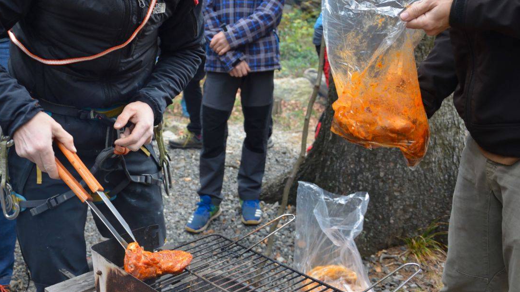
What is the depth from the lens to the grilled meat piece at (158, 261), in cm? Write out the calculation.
Opposite edges: (125, 249), (191, 262)
Actual span across the line of sight: about 23.2 cm
Span in pixels = sqrt((191 - 125)^2 + (262 - 249)^2) = 67 px
Focal length: about 590 px
Distance = focal length * actual span / span in pixels = 590 * 23.2 / 67 = 204.3 cm
